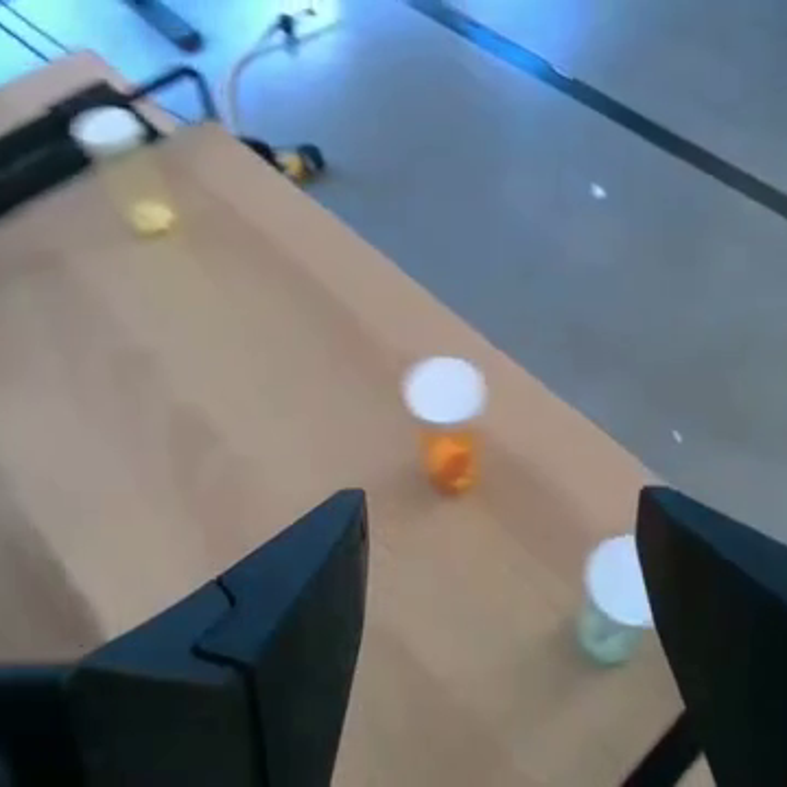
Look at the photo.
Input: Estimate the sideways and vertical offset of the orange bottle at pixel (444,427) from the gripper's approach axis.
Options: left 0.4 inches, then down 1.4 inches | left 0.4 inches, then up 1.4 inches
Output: left 0.4 inches, then down 1.4 inches
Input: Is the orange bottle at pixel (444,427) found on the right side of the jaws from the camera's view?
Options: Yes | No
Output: No
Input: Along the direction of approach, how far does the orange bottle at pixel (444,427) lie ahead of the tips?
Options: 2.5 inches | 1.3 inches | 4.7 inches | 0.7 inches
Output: 4.7 inches
